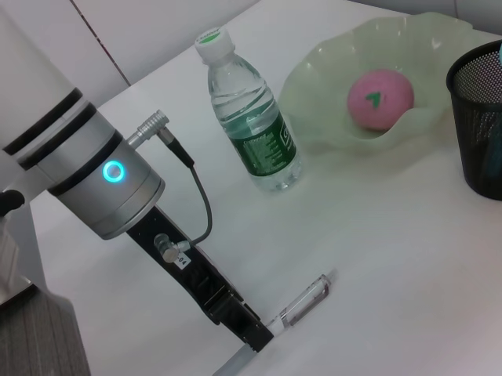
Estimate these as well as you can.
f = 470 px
**Question:** Camera distance of the pen? Give it in millimeters. No need to be exact.
**Answer:** 400 mm

**Question:** The bottle: how wide? Give it in millimeters. No need to be exact.
**Answer:** 60 mm

**Question:** For this image, determine the depth of the bottle. Give it in millimeters. No need to be exact.
**Answer:** 456 mm

**Question:** What's the physical length of the bottle? Give it in millimeters. No need to be exact.
**Answer:** 183 mm

**Question:** Which object, the peach or the fruit plate, has more distance to the camera?
**Answer:** The fruit plate

